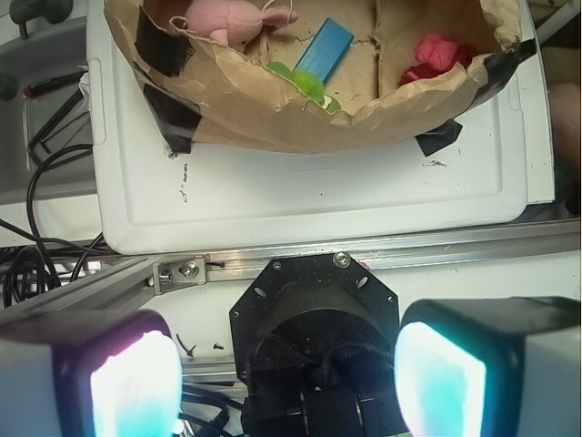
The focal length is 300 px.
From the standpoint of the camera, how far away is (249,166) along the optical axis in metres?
0.29

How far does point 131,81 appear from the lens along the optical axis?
0.956 feet

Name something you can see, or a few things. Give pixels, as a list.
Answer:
- metal rail (382, 256)
- pink bunny (228, 18)
- white tray (300, 195)
